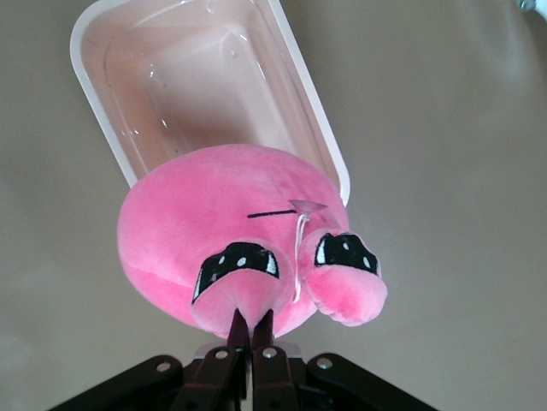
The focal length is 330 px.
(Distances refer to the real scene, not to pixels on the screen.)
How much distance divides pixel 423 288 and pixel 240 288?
0.494m

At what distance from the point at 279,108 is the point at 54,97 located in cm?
33.4

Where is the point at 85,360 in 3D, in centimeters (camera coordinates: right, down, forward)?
(-31.6, 25.7, 54.6)

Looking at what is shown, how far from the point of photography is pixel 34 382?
547 mm

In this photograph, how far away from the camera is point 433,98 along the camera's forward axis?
51.4cm

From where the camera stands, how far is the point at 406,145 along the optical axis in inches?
20.60

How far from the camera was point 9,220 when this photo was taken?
0.509m

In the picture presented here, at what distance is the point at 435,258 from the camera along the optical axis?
55.3 cm

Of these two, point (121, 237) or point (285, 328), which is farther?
point (121, 237)

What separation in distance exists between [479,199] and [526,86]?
0.191 m

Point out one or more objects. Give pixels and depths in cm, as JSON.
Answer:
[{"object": "toy", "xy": [231, 248], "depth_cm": 17.6}]

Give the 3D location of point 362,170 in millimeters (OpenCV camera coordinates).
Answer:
(139, -57, 526)

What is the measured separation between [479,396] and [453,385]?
0.178 feet

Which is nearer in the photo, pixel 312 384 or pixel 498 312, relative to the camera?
pixel 312 384

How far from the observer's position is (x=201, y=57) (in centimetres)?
48.3

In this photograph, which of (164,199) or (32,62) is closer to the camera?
(164,199)

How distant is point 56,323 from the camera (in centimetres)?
53.6

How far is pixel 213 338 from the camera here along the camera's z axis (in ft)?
1.809
